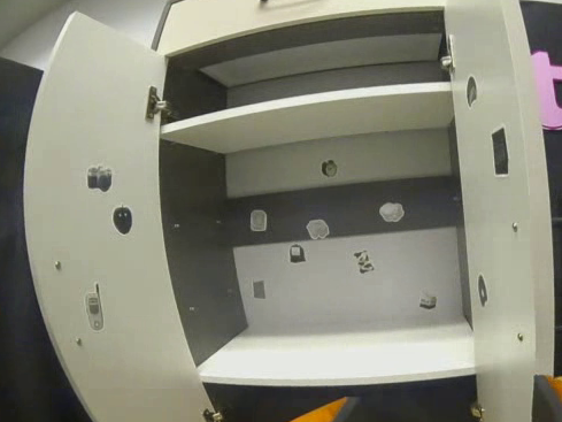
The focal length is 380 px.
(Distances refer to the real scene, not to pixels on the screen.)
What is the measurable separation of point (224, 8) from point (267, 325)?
2.474ft

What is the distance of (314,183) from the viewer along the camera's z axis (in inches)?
32.12

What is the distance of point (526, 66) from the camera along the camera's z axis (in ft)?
0.65

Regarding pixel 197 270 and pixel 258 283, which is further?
pixel 258 283

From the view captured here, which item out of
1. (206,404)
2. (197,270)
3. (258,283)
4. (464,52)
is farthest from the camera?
(258,283)

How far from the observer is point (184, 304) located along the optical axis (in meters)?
0.64

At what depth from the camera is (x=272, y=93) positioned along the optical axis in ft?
2.71

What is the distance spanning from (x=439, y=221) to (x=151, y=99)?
63.1 centimetres

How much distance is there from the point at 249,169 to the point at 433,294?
528 mm

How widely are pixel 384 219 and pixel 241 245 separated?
339 mm

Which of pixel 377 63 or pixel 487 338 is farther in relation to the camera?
pixel 377 63

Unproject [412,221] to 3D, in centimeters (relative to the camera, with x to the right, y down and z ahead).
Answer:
(27.8, 2.4, 74.8)

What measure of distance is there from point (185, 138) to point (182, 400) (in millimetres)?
490

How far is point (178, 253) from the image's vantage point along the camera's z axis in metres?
0.65

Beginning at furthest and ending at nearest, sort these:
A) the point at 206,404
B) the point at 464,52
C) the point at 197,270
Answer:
the point at 197,270 > the point at 206,404 > the point at 464,52

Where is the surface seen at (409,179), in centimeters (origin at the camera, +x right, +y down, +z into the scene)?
(27.1, -7.7, 74.9)

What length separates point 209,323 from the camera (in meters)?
0.71

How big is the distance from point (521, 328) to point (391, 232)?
1.777 ft

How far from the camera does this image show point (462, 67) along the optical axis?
1.181 feet

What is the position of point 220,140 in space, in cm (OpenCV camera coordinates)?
(-12.7, -15.1, 71.0)

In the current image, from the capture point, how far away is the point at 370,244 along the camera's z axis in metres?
0.78

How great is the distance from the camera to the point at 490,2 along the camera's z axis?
0.753 ft

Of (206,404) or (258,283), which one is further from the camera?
(258,283)
